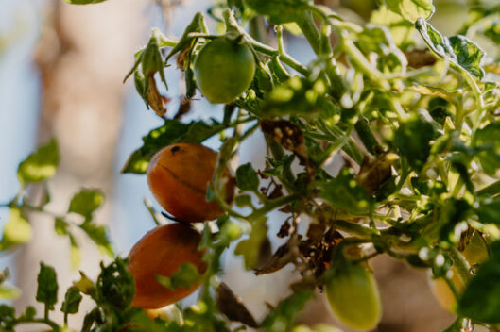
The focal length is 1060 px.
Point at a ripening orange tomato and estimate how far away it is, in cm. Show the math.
Pixel: (163, 263)
Edges: (138, 307), (187, 224)
Size in pixels = √((187 - 138)² + (307 - 224)²) = 96 px
Physical size ≈ 4.9 cm
Distance = focal length × physical size / size in pixels = 1060 × 4.9 / 96 = 54.1 cm
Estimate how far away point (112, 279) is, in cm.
50.3
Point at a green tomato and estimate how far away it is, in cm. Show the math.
Pixel: (353, 295)
Edges: (340, 261), (368, 328)
Size in pixels = √((368 - 340)² + (328 - 261)²) = 73 px
Physical size ≈ 3.1 cm
Distance = focal length × physical size / size in pixels = 1060 × 3.1 / 73 = 45.0 cm
